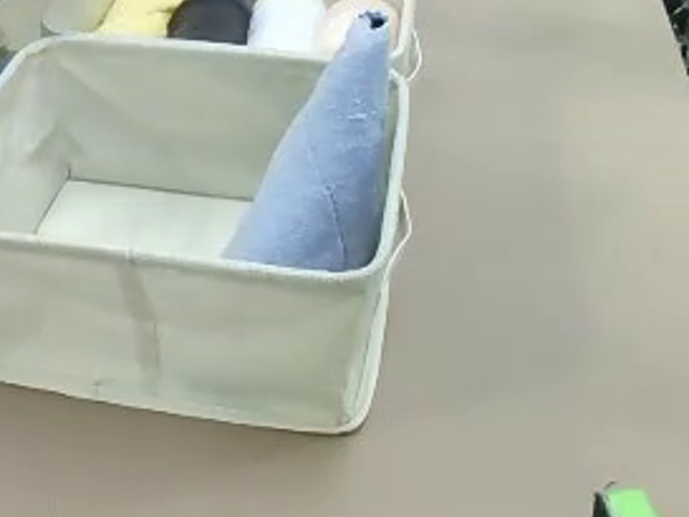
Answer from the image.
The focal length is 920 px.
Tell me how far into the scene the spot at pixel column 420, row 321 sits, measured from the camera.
~65.0 centimetres.
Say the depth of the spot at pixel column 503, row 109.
~85.3 centimetres.
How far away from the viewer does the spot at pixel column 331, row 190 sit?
~56.2 centimetres.
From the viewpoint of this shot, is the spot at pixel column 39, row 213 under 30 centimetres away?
No.
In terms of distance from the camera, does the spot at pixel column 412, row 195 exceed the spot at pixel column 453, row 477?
Yes.
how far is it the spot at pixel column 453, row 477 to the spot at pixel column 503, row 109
~41.3 centimetres.
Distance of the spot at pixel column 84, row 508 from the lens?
~51.7 centimetres.
